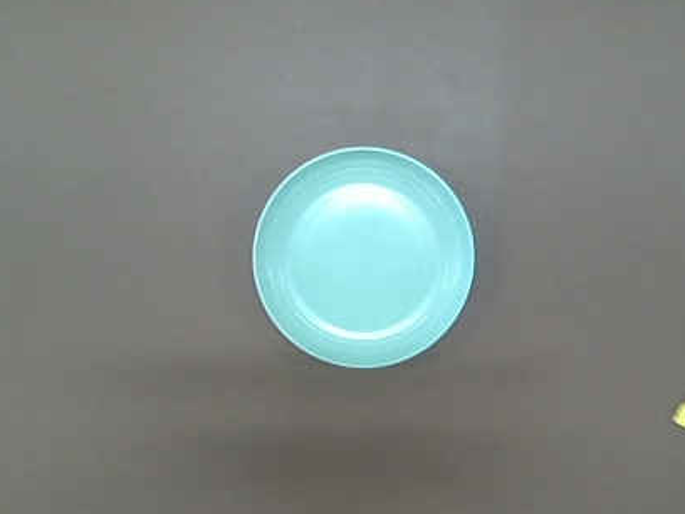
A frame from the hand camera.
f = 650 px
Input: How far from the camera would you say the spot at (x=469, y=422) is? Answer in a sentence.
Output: The range from the camera to the spot at (x=469, y=422) is 24.2 inches.
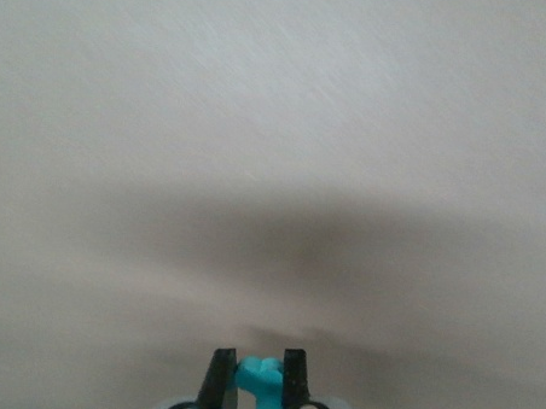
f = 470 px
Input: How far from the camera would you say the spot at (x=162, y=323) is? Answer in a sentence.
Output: The range from the camera to the spot at (x=162, y=323) is 8.0 inches.
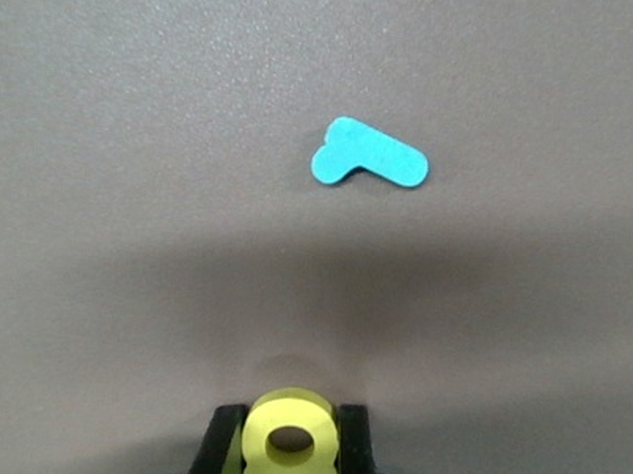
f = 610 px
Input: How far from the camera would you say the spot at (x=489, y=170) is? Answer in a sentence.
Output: The range from the camera to the spot at (x=489, y=170) is 5.9 inches.
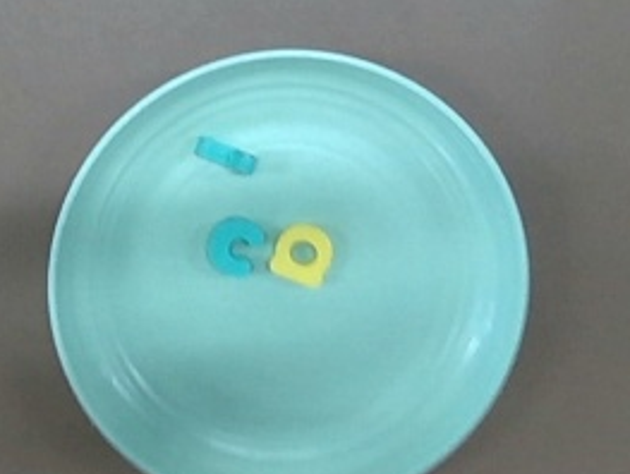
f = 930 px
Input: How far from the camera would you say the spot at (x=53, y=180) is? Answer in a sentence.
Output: The range from the camera to the spot at (x=53, y=180) is 15.1 inches.
